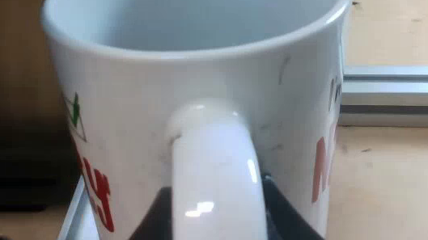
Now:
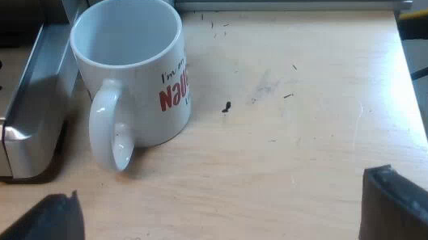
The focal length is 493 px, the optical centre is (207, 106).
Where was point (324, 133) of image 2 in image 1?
out of view
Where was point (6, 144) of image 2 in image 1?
out of view
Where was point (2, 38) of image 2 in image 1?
[18, 190]
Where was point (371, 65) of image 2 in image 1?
out of view
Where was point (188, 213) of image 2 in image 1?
out of view
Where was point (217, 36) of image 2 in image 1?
[359, 172]
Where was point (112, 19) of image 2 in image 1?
hidden
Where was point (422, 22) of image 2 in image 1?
out of view
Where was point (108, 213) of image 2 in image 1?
out of view
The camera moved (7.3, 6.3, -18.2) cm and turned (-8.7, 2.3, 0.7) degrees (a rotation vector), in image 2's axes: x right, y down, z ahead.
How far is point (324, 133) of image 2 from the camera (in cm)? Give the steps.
Same point in image 1: out of view, so can't triangulate
Estimated depth ≈ 41.6 cm
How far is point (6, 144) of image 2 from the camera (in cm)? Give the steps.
Same point in image 1: out of view, so can't triangulate
Estimated depth ≈ 35.7 cm
